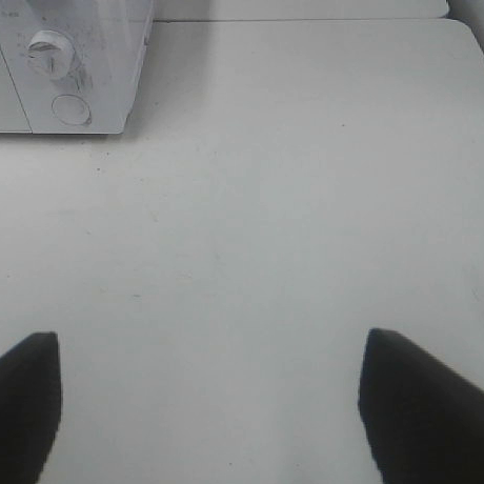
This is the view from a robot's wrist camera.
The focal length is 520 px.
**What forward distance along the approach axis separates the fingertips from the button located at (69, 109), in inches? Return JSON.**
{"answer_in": 16.3}

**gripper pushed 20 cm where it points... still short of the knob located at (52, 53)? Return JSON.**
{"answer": true}

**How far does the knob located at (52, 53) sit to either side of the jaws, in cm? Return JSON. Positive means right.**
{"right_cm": -12.2}

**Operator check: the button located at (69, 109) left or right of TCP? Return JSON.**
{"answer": "left"}

